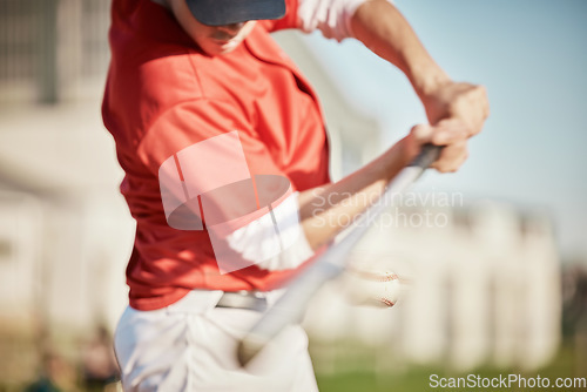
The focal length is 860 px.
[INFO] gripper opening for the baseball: 0.2 feet
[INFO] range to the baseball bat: 5.2 feet
